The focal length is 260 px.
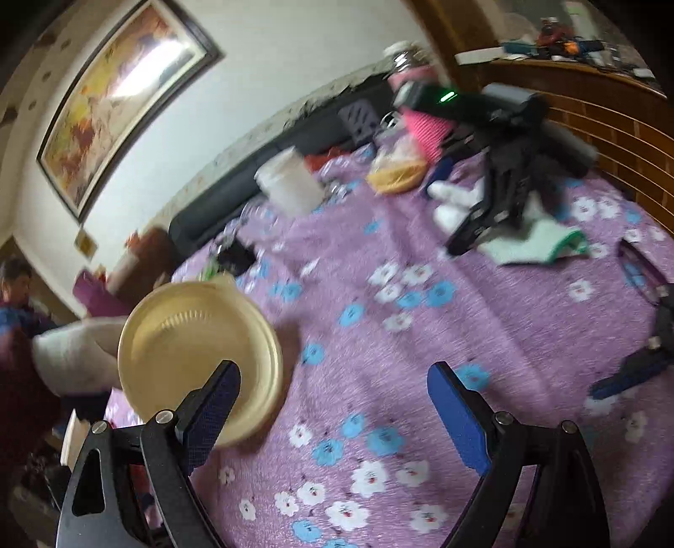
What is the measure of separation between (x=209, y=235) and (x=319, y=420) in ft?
5.11

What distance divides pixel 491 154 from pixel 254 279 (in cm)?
33.3

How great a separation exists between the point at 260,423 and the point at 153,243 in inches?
72.13

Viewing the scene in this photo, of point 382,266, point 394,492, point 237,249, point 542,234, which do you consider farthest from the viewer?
point 237,249

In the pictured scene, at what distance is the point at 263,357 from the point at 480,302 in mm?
181

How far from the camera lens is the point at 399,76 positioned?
235 millimetres

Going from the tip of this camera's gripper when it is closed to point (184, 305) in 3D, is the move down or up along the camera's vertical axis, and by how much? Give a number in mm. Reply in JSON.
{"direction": "up", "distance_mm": 23}

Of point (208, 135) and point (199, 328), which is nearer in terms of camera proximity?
point (199, 328)

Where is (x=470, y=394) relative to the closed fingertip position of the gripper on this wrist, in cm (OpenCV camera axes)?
(5.0, 0.2, -4.9)

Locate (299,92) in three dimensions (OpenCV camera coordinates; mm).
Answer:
(-198, -1176, 1200)

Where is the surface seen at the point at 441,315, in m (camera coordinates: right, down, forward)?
(0.080, 0.018, 0.178)

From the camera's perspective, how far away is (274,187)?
1.270 feet

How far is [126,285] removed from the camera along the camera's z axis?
1174 millimetres

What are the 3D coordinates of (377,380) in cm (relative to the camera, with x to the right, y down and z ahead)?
(3.1, 6.3, 17.1)

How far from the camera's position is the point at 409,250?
0.781 ft

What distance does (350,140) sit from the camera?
117.8 cm

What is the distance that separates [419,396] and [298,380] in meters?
0.10

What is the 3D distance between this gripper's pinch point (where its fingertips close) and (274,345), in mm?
100

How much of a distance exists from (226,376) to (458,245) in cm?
19.3

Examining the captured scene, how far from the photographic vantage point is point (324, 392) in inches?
7.31

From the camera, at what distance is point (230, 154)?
139.8cm

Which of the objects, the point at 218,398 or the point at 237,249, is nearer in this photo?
the point at 218,398

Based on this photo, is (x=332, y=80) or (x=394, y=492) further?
(x=332, y=80)

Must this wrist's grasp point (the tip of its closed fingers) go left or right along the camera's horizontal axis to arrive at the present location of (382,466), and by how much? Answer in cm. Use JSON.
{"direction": "right", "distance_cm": 2.9}

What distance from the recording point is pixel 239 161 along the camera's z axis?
143.6 centimetres

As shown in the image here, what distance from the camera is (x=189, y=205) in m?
1.47

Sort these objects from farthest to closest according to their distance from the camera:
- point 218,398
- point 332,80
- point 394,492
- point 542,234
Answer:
point 332,80, point 542,234, point 394,492, point 218,398
